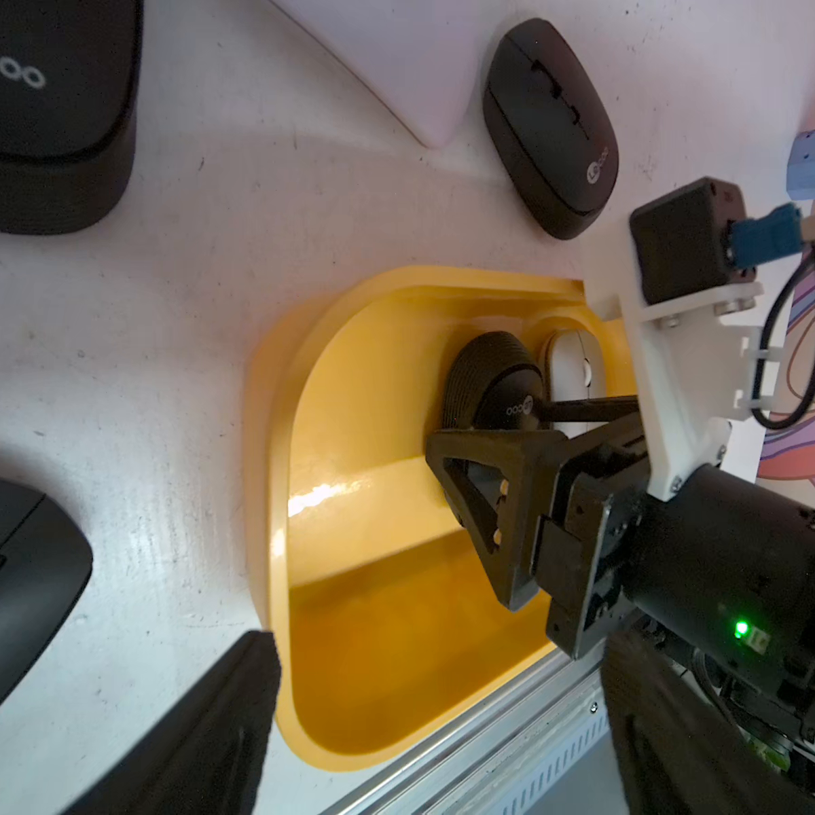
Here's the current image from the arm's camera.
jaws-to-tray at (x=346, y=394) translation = left by 1.5 inches, then up by 0.1 inches, then forward by 4.5 inches
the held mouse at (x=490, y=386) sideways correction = right by 1.0 inches
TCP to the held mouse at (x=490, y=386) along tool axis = 5.2 inches
